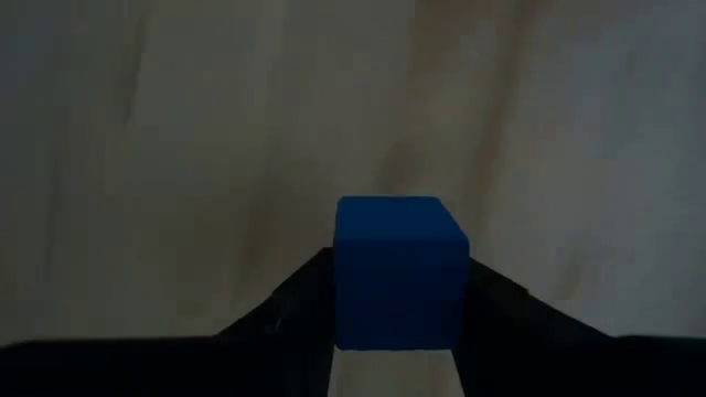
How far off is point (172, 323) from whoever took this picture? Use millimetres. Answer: 131
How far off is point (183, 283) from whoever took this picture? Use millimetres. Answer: 130
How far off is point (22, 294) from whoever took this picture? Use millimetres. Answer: 122
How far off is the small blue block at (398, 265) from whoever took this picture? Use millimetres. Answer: 80
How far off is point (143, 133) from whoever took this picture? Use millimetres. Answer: 124
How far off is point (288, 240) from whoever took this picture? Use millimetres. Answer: 136
